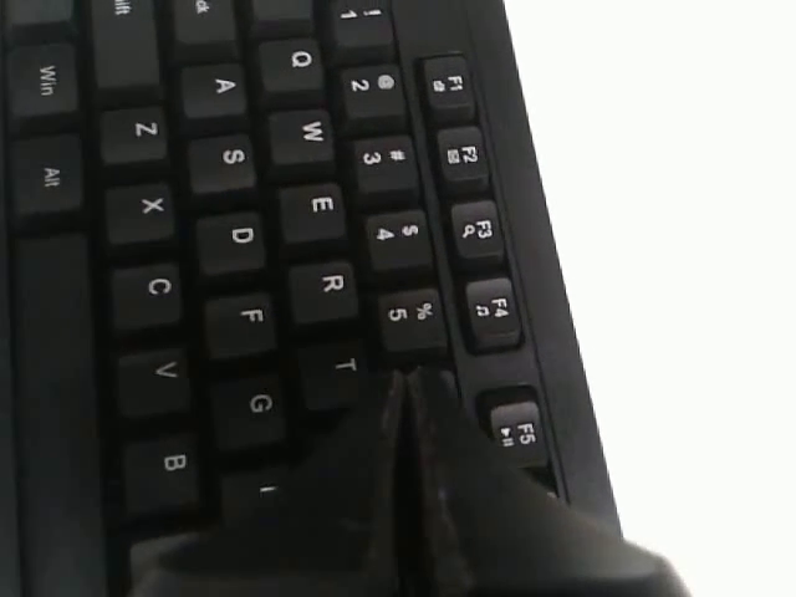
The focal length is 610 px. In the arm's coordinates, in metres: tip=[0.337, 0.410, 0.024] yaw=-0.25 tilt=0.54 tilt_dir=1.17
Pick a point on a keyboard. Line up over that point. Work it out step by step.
Keyboard: pixel (275, 202)
Going straight down, the gripper lands at: (396, 439)
Error right in the image: about -0.029 m
Error up in the image: about 0.053 m
Image right, in the arm's axes = (cos(yaw), sin(yaw)) = (cos(-0.25), sin(-0.25)) = (0.969, -0.247)
Image up, in the arm's axes = (-sin(yaw), cos(yaw)) = (0.247, 0.969)
Move = error right * image right + error up * image up = -0.029 * (0.969, -0.247) + 0.053 * (0.247, 0.969) = (-0.015, 0.059) m
Goal = tip + move = (0.337, 0.410) + (-0.015, 0.059) = (0.322, 0.469) m
Distance to move = sqrt((-0.015)^2 + 0.059^2) = 0.061 m
Lined up to begin with (within 0.02 m)? 0.061 >= 0.02, so no
